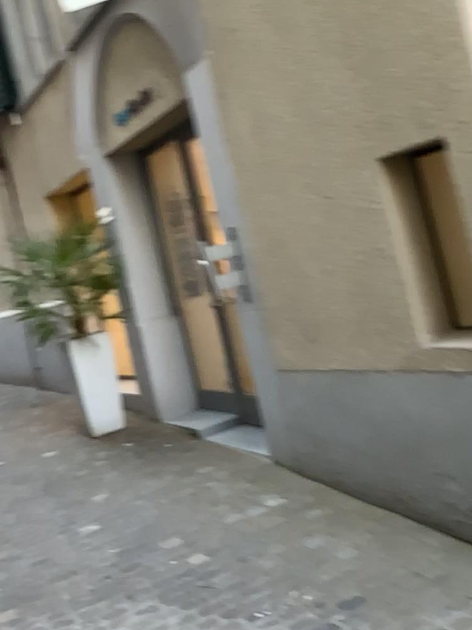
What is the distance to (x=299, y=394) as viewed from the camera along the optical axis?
5.03m

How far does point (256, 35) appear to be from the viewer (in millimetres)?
4604

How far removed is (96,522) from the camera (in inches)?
203

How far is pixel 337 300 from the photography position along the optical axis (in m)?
4.46

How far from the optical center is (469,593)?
11.5ft

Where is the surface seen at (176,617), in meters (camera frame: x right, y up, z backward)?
(-0.21, -1.08, -3.83)

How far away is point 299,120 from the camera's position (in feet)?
14.5

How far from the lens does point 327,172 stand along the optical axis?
168 inches

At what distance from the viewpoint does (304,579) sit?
12.9 feet

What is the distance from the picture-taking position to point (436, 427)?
13.1ft
